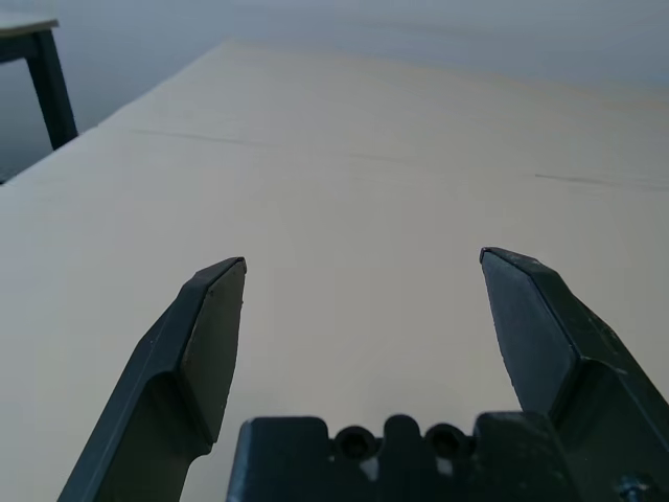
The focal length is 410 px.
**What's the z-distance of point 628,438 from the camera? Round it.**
7 cm

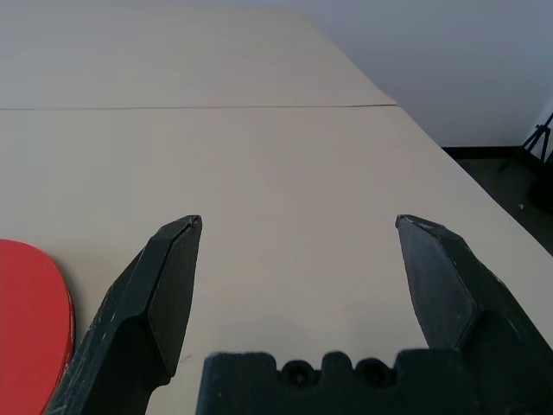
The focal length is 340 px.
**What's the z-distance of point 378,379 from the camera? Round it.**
6 cm

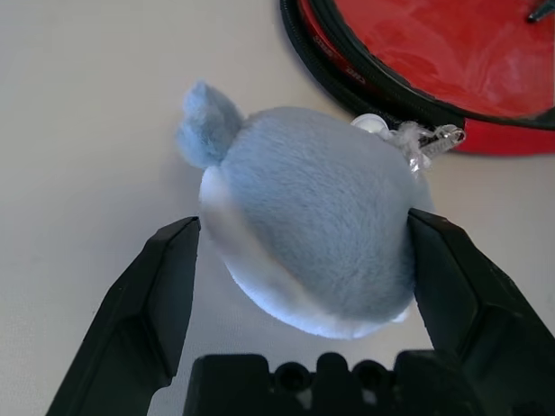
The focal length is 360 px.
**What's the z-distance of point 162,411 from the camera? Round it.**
13 cm

